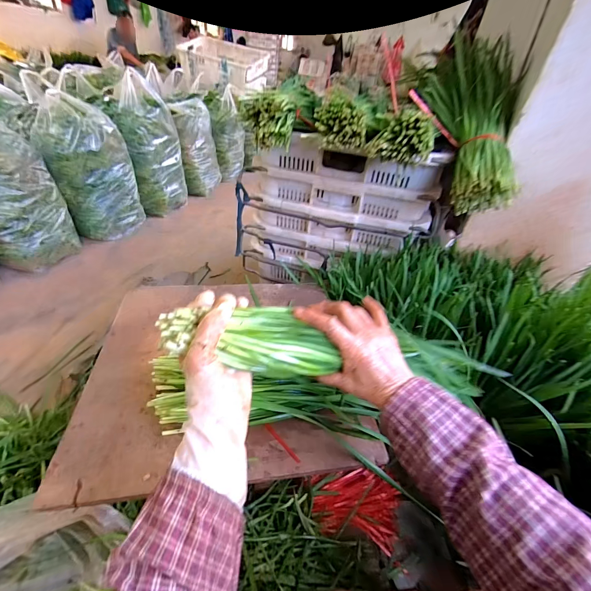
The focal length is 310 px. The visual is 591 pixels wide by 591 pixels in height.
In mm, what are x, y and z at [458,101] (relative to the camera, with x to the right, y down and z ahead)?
(343, -406, 646)

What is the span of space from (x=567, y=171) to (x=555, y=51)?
206mm

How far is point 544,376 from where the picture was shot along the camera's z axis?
1.757ft

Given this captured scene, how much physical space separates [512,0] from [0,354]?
163.2 cm

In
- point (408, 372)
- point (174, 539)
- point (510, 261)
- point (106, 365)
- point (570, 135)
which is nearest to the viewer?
point (174, 539)

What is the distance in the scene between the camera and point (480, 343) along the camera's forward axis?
0.571 metres

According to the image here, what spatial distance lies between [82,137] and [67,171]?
14.4 cm

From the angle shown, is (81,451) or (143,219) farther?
(143,219)

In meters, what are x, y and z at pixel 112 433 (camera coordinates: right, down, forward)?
(-0.252, 0.190, 0.423)

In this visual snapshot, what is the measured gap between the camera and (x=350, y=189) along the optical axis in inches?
28.01

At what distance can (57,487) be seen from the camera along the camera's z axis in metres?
0.364

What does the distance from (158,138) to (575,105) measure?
1569mm

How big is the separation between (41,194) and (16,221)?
0.137 meters

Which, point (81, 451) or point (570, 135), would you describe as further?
point (570, 135)

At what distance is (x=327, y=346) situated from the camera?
34.7 centimetres

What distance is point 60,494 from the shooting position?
360 mm

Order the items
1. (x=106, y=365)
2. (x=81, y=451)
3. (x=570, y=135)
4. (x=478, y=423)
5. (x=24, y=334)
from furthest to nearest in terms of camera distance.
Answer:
(x=24, y=334) > (x=570, y=135) > (x=106, y=365) > (x=81, y=451) > (x=478, y=423)

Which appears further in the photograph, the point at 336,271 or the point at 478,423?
the point at 336,271

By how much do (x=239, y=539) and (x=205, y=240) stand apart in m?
1.426

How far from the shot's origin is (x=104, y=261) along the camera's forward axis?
1324mm

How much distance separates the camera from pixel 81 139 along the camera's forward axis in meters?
1.213

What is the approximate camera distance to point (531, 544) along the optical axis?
23.9 cm

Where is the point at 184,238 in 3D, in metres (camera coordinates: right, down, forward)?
(-0.559, -0.287, 1.547)
